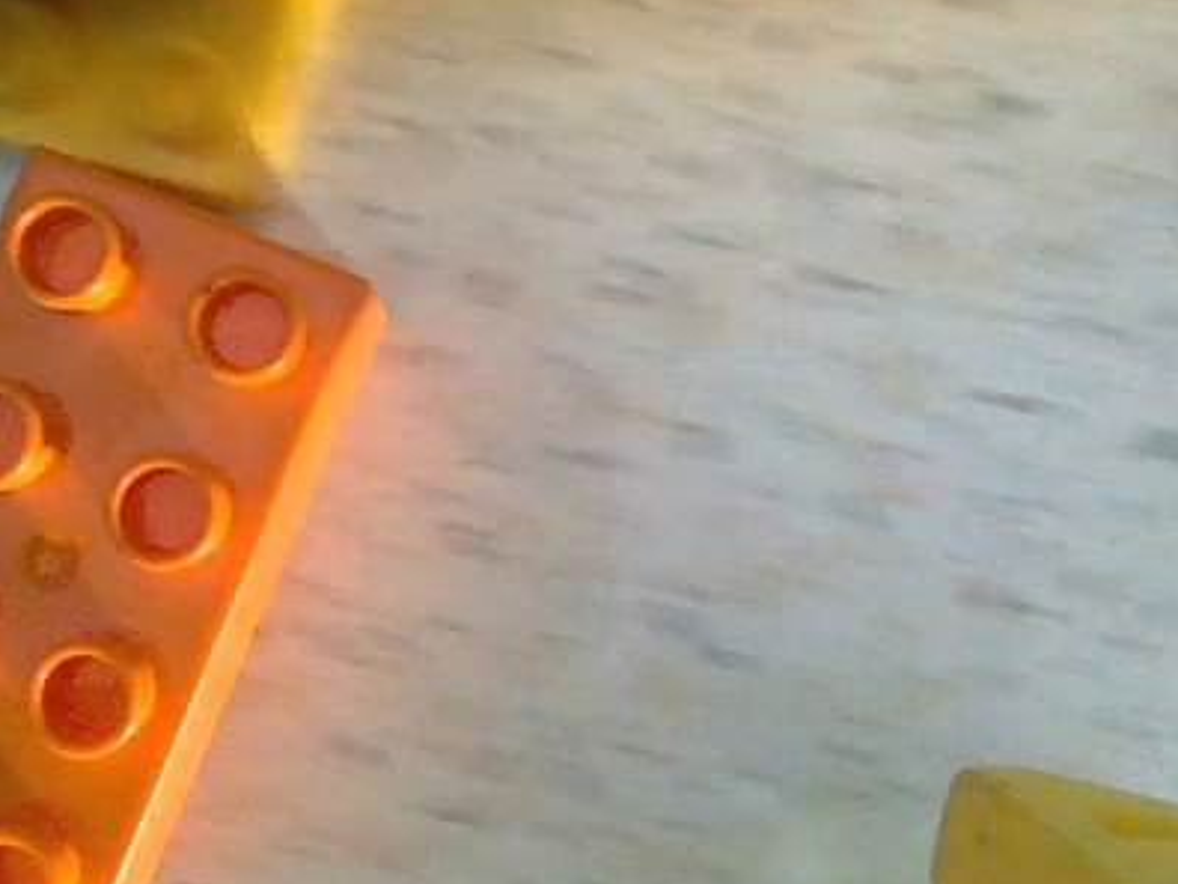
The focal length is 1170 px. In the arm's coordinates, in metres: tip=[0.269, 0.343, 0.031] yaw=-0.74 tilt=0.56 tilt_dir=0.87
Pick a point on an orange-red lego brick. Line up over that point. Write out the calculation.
Orange-red lego brick: pixel (105, 474)
Spot straight below the gripper: (452, 783)
Offset right in the image ≈ -0.028 m
Offset up in the image ≈ 0.030 m
Image right, in the arm's axes = (cos(yaw), sin(yaw)) = (cos(-0.74), sin(-0.74)) = (0.738, -0.674)
Image up, in the arm's axes = (-sin(yaw), cos(yaw)) = (0.674, 0.738)
Move = offset right × image right + offset up × image up = -0.028 × (0.738, -0.674) + 0.030 × (0.674, 0.738) = (0.000, 0.041) m
Goal = tip + move = (0.269, 0.343) + (0.000, 0.041) = (0.269, 0.384) m
Length of the move = √(0.000² + 0.041²) = 0.041 m
Lined up to begin with (within 0.02 m)? 0.041 ≥ 0.02, so no
